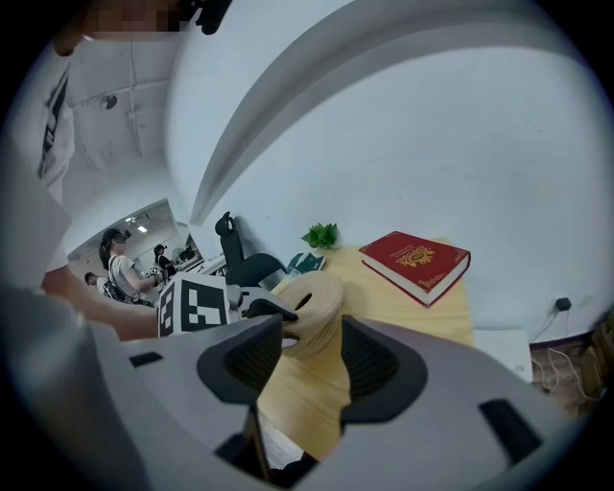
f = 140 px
The spot at (319, 154) appears at a camera distance of 20.9 in.
The spot at (184, 172) is farther from the camera than the lid at pixel (313, 302) by 37.9 in.
From where the picture was taken, the spot at (281, 116) is about 20.8 in away.
The spot at (236, 213) is at a depth of 47.1 in.
The depth at the spot at (242, 268) is 37.4 in.
